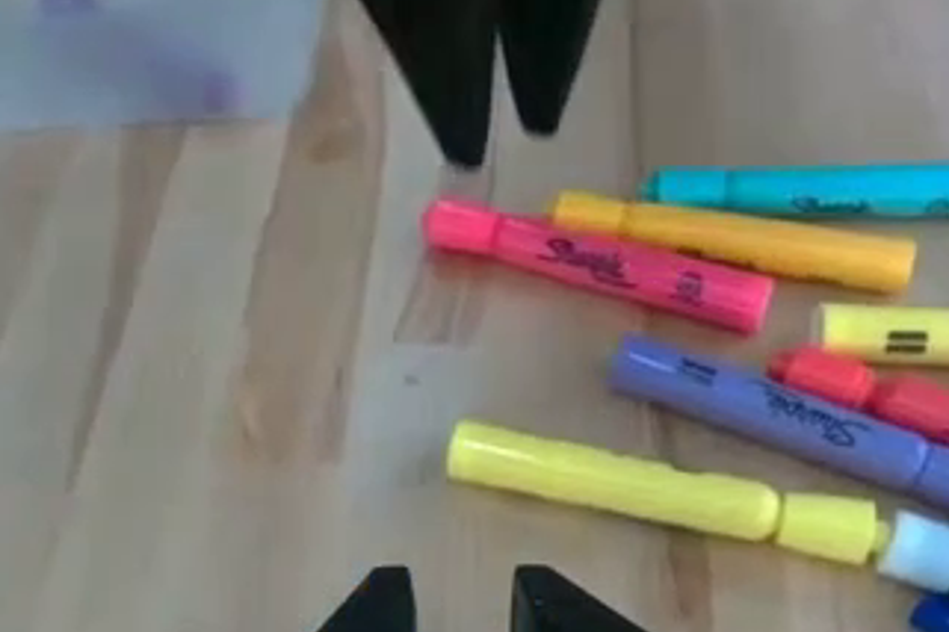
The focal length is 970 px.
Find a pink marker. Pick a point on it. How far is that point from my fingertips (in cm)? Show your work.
Where the fingertips would meet: at (480, 624), depth ≈ 10.9 cm
Pink marker: at (705, 293), depth ≈ 30.7 cm
Forward = object depth - fingertip depth = 30.7 - 10.9 = 19.8 cm
Right of the fingertips ≈ 9.1 cm
Down from the fingertips ≈ -7.1 cm
Total distance = sqrt(forward^2 + right^2 + down^2) = sqrt(19.8^2 + 9.1^2 + (-7.1)^2) = 22.9 cm
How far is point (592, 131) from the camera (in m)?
0.375
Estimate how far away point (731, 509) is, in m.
0.267
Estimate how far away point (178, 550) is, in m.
0.296
